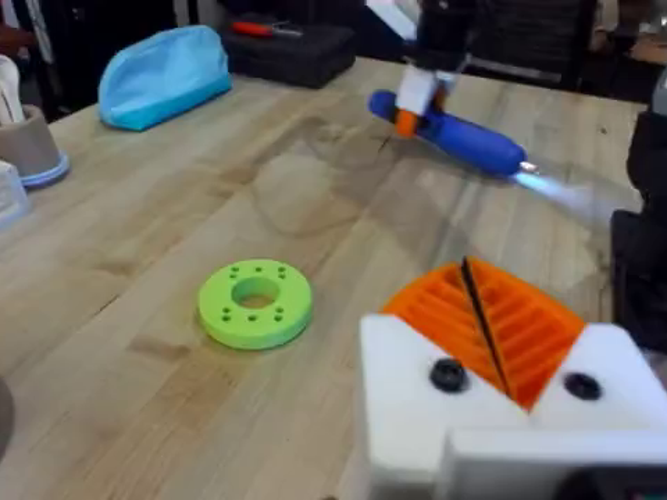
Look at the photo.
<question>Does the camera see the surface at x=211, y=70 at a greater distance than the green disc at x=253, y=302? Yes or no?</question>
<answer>yes</answer>
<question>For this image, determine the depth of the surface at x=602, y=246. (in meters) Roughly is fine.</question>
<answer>0.50 m</answer>
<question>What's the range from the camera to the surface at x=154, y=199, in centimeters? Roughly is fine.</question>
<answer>54 cm</answer>
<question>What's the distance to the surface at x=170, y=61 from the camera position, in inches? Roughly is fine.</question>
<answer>27 in</answer>
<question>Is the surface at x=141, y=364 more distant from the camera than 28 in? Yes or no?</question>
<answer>no</answer>
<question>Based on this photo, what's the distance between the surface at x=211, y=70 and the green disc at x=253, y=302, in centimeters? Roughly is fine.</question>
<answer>47 cm</answer>
